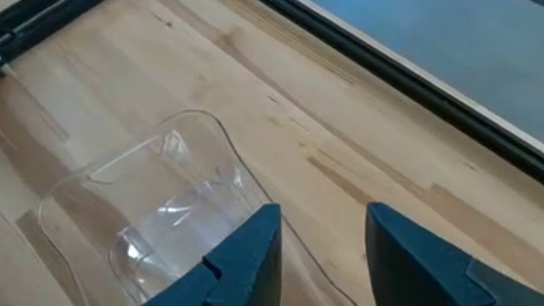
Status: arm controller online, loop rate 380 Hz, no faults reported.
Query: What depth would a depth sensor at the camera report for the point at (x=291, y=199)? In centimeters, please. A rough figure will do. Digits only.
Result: 47
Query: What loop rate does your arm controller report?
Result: 380 Hz
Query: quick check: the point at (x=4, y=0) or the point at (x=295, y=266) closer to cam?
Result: point at (x=295, y=266)
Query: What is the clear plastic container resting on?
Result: The clear plastic container is resting on a wooden surface.
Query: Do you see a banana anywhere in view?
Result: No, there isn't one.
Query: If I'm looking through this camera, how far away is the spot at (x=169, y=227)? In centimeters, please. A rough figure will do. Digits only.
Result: 47
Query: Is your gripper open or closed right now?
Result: My gripper is open, with a gap between its two fingers.
